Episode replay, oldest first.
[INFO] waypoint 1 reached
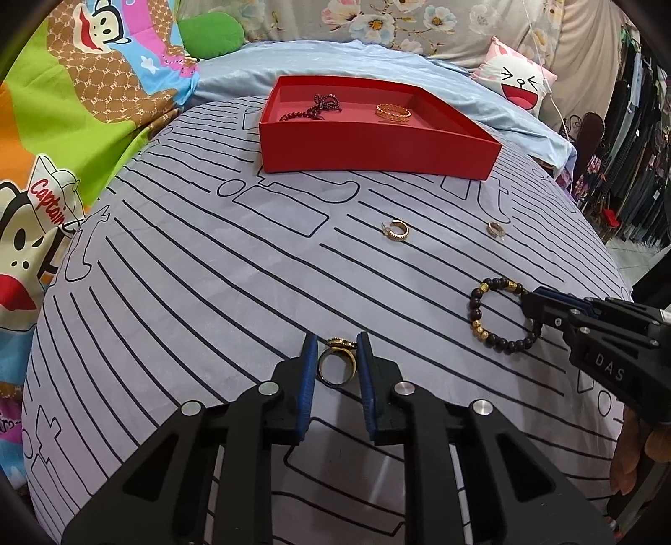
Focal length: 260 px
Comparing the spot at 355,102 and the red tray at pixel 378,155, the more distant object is the spot at 355,102.
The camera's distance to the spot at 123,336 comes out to 11.5 cm.
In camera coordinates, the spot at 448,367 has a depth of 12.5 cm.
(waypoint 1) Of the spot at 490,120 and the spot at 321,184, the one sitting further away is the spot at 490,120.
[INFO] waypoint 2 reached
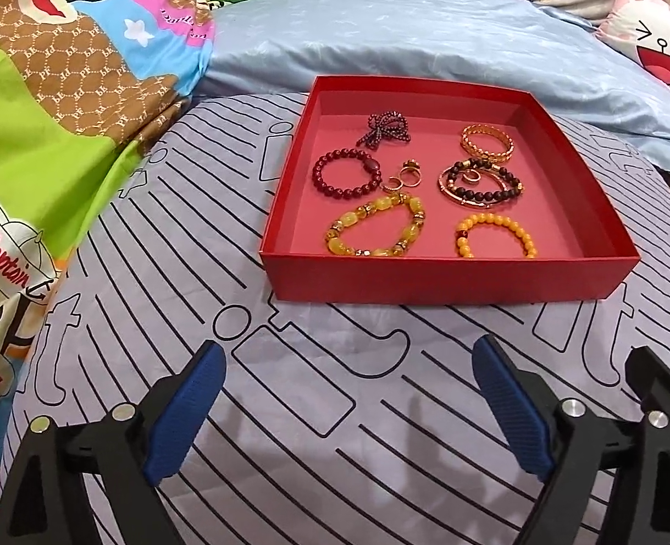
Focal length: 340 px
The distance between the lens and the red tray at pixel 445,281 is 18.0 cm.
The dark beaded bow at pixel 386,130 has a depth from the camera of 30.7 cm.
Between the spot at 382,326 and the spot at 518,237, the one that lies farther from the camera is the spot at 518,237.
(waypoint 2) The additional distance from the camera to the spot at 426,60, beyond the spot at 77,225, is 11.3 cm.
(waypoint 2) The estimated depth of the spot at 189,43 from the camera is 43.3 cm.
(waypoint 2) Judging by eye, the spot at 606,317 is 18.7 cm from the camera.
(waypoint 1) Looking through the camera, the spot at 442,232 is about 18.8 cm away.
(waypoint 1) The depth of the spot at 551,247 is 19.7 cm.
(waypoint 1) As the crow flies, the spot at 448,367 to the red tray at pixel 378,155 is 18.1 cm.
